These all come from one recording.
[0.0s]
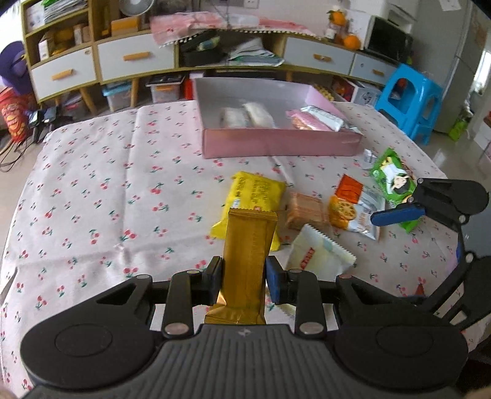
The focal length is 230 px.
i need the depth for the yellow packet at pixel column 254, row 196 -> 0.232m.
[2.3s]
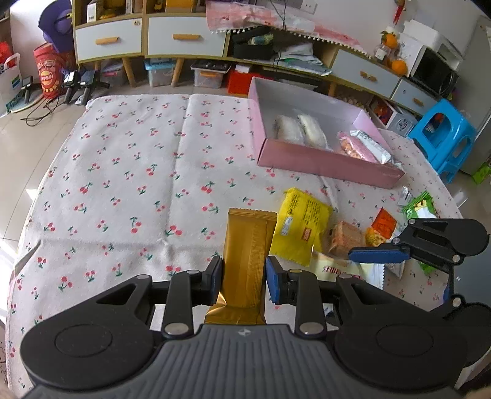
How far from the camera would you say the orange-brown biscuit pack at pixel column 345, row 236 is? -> 0.227m.
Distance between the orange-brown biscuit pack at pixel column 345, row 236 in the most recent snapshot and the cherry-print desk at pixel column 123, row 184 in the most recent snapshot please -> 0.258m.
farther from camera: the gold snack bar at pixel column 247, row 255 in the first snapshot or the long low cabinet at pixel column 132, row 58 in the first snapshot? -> The long low cabinet.
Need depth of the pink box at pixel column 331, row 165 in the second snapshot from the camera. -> 0.295m.
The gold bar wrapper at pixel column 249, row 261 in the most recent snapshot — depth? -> 0.157m.
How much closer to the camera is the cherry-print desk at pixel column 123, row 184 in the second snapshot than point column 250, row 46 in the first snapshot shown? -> 0.708m.
